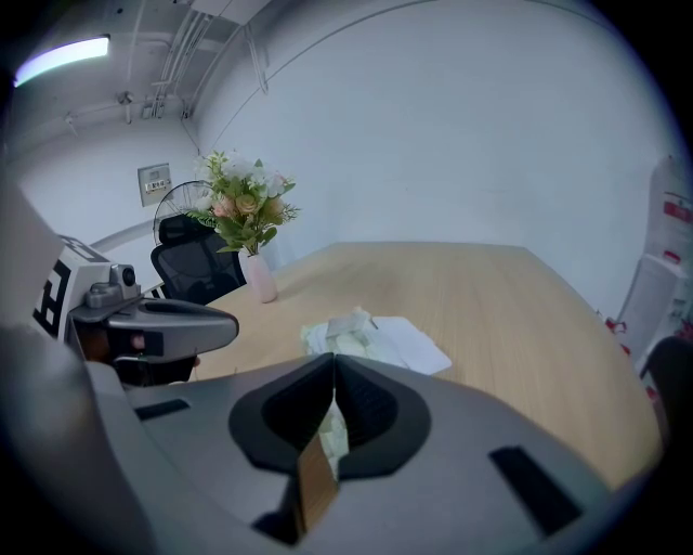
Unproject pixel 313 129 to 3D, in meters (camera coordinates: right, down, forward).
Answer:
(-0.153, -0.874, 0.766)

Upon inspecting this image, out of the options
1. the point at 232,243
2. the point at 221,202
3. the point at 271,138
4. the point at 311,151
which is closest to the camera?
the point at 221,202

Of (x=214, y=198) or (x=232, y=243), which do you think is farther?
(x=232, y=243)

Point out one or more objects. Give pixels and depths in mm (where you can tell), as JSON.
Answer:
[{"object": "pack", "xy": [337, 328]}, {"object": "wipe", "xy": [410, 345], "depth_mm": 163}]

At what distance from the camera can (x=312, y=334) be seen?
176 mm

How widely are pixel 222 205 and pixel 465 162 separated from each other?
84.6 centimetres

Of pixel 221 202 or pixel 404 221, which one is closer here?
pixel 221 202

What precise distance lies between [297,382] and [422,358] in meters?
0.132

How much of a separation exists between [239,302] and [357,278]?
348 mm

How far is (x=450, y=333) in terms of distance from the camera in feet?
0.710

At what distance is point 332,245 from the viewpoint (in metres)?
0.909

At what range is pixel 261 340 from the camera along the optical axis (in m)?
0.275

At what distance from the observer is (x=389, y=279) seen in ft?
1.380

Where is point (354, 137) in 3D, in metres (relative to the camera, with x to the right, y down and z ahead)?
(0.078, -0.717, 0.684)

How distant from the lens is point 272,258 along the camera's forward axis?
1451 millimetres

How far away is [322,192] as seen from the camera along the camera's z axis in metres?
0.912

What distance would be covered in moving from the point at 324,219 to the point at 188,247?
0.843 metres

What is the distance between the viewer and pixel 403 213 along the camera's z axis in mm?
725
